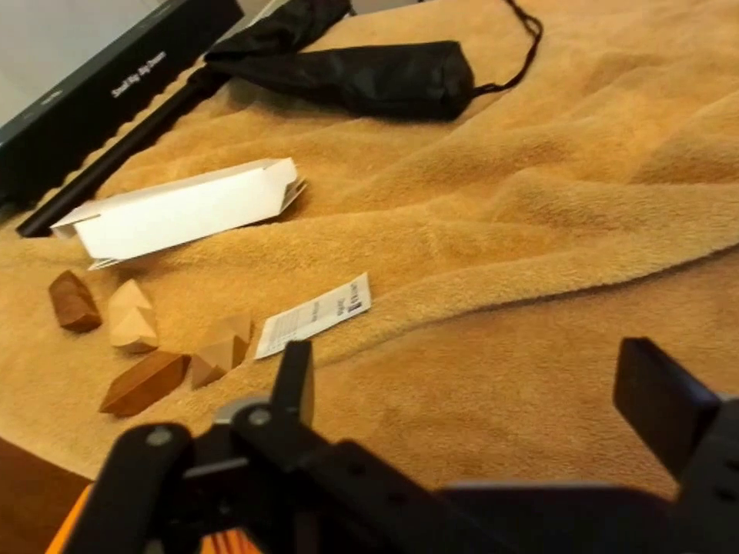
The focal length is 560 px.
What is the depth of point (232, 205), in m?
0.448
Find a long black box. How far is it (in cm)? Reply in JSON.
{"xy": [90, 108], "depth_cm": 69.5}
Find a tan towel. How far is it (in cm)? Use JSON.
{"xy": [559, 231], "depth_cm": 34.6}
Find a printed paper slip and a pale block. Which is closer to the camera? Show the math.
Printed paper slip: at (315, 315), depth ≈ 36.5 cm
Pale block: at (132, 316), depth ≈ 42.4 cm
Compare the depths: 36.5 < 42.4
Answer: printed paper slip
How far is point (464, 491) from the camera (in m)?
0.095
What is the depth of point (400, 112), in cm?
50.4
